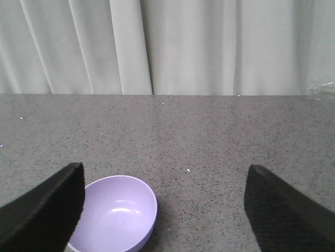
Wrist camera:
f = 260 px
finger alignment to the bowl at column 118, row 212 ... 7.4 centimeters to the left and 21.7 centimeters down
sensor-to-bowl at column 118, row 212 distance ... 40.9 centimeters
